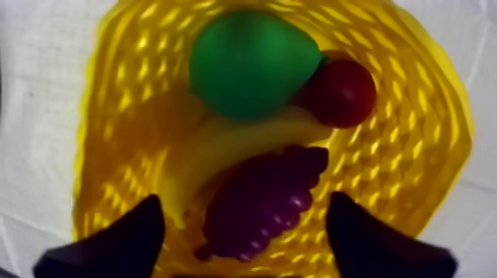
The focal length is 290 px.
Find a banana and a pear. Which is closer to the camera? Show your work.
Banana: at (222, 151), depth ≈ 18.1 cm
Pear: at (251, 63), depth ≈ 14.3 cm
Comparison: 14.3 < 18.1
Answer: pear
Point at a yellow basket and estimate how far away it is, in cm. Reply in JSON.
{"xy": [425, 148], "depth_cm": 15.4}
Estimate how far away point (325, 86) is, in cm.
17.2
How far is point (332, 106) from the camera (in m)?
0.173
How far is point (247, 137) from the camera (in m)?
0.179
